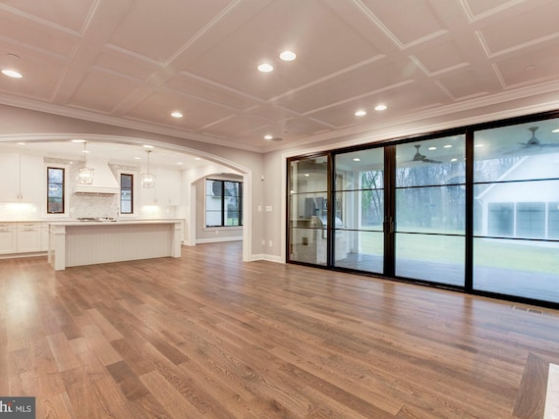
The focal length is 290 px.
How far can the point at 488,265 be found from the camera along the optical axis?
14.2ft

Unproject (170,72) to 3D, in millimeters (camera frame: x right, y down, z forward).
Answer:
(-1256, -1584, 3404)

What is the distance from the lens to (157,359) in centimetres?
244

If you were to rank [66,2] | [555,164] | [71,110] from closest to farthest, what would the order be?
[66,2] → [555,164] → [71,110]

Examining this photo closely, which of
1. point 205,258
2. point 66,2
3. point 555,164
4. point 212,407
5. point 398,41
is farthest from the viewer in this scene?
point 205,258

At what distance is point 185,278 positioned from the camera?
543 centimetres

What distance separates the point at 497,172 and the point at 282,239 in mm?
4416

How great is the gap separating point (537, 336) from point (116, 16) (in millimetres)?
4869

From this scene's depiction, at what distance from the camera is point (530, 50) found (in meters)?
2.91

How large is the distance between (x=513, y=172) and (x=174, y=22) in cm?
464

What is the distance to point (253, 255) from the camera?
7.38m

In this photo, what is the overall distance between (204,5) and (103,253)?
6.40 meters

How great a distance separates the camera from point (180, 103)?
14.4 feet

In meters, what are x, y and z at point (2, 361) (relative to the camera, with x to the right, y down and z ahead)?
(-2.24, 1.23, 2.40)

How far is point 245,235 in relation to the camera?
24.3 feet

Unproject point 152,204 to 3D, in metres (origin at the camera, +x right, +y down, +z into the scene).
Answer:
(-4.46, -0.17, 10.41)

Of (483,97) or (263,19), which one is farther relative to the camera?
(483,97)

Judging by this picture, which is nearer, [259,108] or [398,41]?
[398,41]

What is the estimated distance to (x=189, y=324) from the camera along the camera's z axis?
3.22 metres

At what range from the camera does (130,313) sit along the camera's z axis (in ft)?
11.6

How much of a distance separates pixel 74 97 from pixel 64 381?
372cm

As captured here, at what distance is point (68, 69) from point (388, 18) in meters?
3.41

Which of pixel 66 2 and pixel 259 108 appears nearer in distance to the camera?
pixel 66 2
